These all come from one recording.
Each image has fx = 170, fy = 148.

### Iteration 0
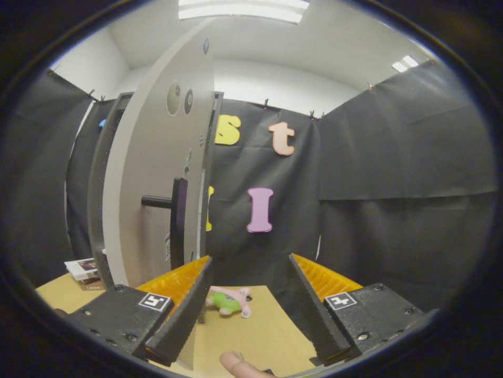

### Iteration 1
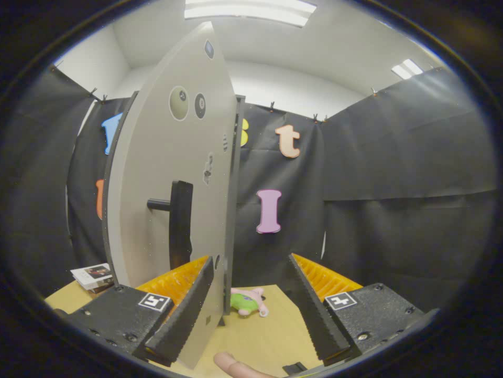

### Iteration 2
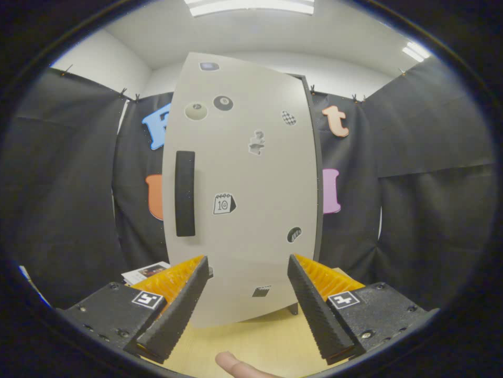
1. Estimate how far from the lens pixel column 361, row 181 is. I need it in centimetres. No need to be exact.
93 centimeters.
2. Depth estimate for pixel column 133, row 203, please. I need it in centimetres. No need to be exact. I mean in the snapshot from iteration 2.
77 centimeters.
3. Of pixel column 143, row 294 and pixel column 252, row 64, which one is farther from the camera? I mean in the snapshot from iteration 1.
Pixel column 252, row 64.
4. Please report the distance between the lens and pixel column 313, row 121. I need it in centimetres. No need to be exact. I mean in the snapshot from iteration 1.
114 centimeters.
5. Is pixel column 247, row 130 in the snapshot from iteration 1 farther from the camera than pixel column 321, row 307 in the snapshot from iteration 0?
Yes.
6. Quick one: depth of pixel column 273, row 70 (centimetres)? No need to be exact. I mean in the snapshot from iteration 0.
123 centimeters.
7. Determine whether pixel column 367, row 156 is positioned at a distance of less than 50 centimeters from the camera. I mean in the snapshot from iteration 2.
No.
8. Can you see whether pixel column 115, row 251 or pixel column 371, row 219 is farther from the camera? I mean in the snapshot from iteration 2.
Pixel column 371, row 219.
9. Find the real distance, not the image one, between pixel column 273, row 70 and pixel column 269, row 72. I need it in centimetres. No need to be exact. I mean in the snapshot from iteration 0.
8 centimeters.
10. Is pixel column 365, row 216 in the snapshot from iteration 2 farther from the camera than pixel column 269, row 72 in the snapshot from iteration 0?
No.
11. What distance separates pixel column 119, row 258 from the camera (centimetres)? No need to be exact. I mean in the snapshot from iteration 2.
69 centimeters.
